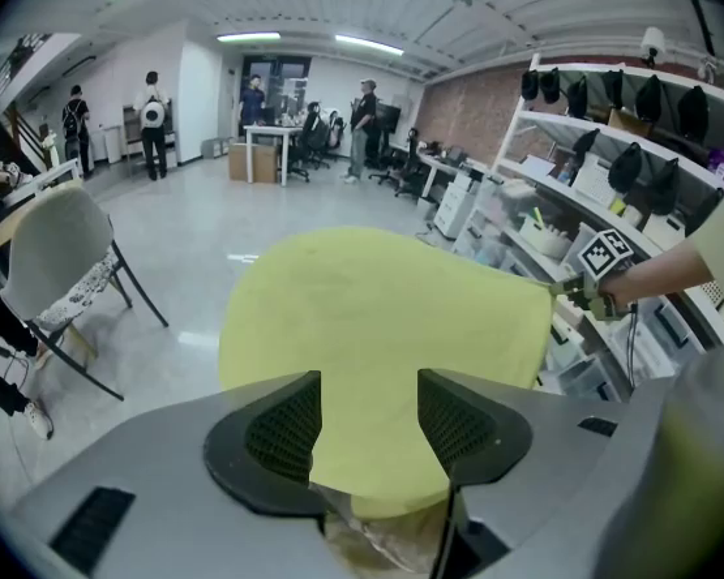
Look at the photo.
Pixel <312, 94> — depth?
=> roughly 345.5 centimetres
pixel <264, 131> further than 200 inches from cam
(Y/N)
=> N
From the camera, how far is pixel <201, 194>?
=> roughly 182.5 centimetres
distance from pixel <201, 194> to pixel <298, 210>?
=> roughly 128.3 centimetres
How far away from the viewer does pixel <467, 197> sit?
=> roughly 180.8 centimetres
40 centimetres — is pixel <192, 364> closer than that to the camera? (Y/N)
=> N
